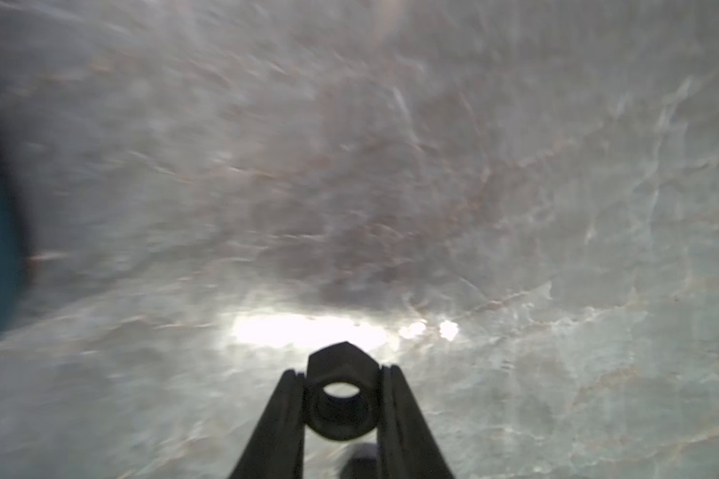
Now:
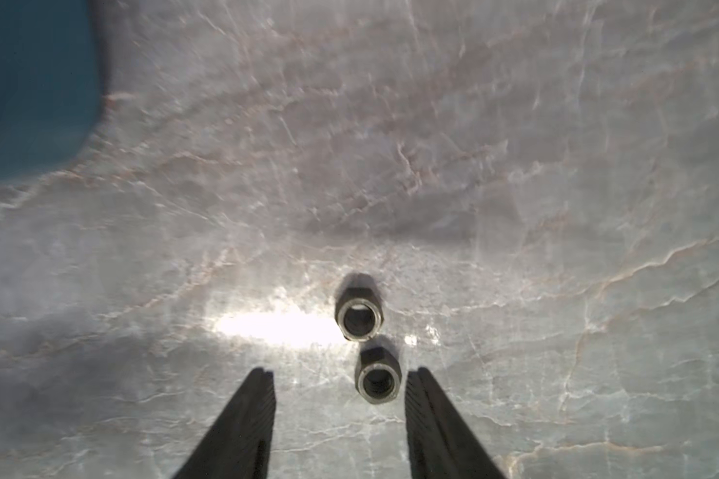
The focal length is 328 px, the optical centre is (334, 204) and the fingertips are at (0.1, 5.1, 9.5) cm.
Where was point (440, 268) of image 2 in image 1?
[464, 433]
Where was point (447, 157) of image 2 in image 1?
[470, 306]
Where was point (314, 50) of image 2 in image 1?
[287, 187]
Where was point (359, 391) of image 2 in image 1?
out of view
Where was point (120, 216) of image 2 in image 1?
[70, 388]
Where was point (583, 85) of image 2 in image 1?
[657, 208]
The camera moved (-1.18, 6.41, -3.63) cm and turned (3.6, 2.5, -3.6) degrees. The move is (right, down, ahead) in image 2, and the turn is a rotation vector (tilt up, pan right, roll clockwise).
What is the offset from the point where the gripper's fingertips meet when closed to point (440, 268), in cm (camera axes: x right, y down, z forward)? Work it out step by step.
In image 1: (464, 433)
Lens distortion: small
With the camera's turn undone = (464, 433) rotated by (-3.6, -2.5, 3.6) degrees = (438, 469)
Shift in y = 469 - 268 = 201 px
Pixels from centre = 469 - 204 = 265 px
Depth = (focal length * move down - pixels from centre * move ahead) / shift = (328 * 6.41 - 265 * (-3.63)) / 201 = (2102.48 - (-961.95)) / 201 = 3064.43 / 201 = 15.2 cm
Right of the camera: about 4.9 cm
Down from the camera: about 2.8 cm
From the fingertips = (right, down, depth) - fingertips = (4.9, 2.8, 15.2) - (0.1, 5.1, 9.5) = (4.8, -2.3, 5.7) cm
Between the fingers? no
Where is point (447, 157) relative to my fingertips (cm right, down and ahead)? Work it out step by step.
In image 1: (470, 306)
Lens distortion: small
With the camera's turn undone = (470, 306) rotated by (-3.6, -2.5, 3.6) degrees = (449, 335)
Shift in y = 335 - 157 = 178 px
Pixels from centre = 335 - 204 = 131 px
Depth = (focal length * move down - pixels from centre * move ahead) / shift = (328 * 6.41 - 131 * (-3.63)) / 178 = (2102.48 - (-475.53)) / 178 = 2578.01 / 178 = 14.5 cm
Right of the camera = (x - centre x) * depth / focal length = (447 - 334) * 14.5 / 328 = 5.0 cm
Down from the camera = (y - centre y) * depth / focal length = (157 - 204) * 14.5 / 328 = -2.1 cm
From the fingertips = (right, down, depth) - fingertips = (5.0, -2.1, 14.5) - (0.1, 5.1, 9.5) = (4.9, -7.2, 5.0) cm
Between the fingers? no
